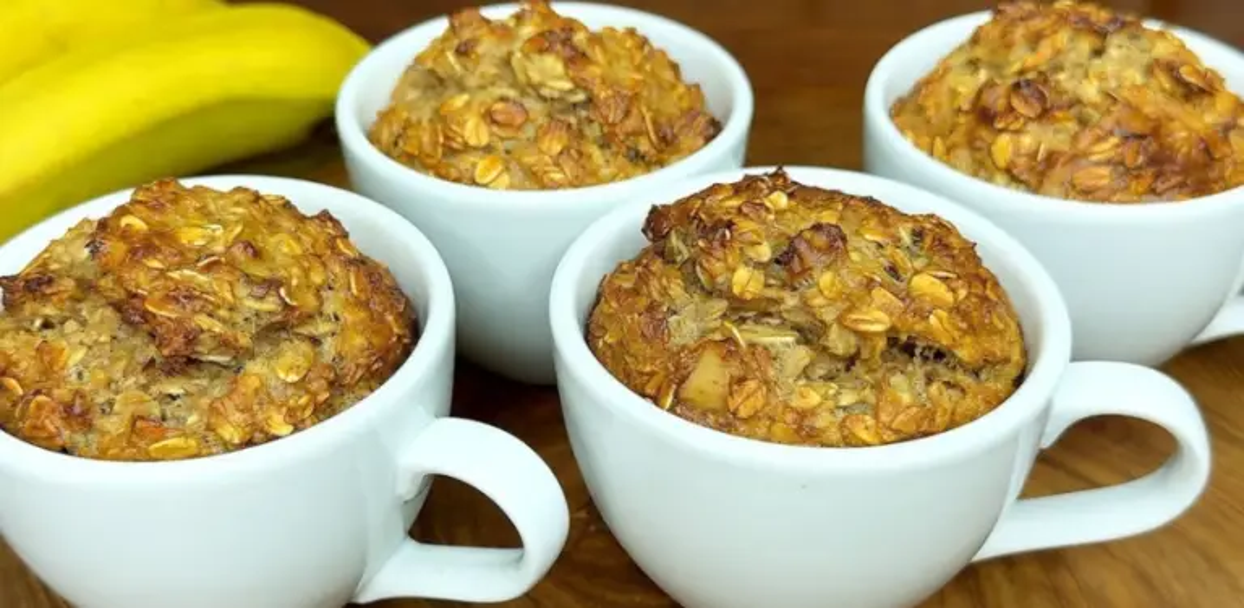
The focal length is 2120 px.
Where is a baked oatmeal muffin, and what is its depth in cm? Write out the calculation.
Position in the image: (809, 316)
Opposite edges: (601, 294), (1022, 342)
Size in pixels = √((1022 - 601)² + (342 - 294)²) = 424 px
Real size ≈ 7.8 cm
Depth = focal length × real size / size in pixels = 2120 × 7.8 / 424 = 39.0 cm
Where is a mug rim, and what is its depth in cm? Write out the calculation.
Position in the image: (783, 453)
Opposite edges: (554, 331), (1069, 355)
Size in pixels = √((1069 - 554)² + (355 - 331)²) = 516 px
Real size ≈ 9.3 cm
Depth = focal length × real size / size in pixels = 2120 × 9.3 / 516 = 38.2 cm
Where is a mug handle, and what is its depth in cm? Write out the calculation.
Position in the image: (1123, 496)
Opposite edges: (974, 561), (1183, 389)
Size in pixels = √((1183 - 974)² + (561 - 389)²) = 271 px
Real size ≈ 5.1 cm
Depth = focal length × real size / size in pixels = 2120 × 5.1 / 271 = 39.9 cm
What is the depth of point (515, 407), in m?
0.476
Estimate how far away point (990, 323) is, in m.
0.393
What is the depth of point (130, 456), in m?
0.375
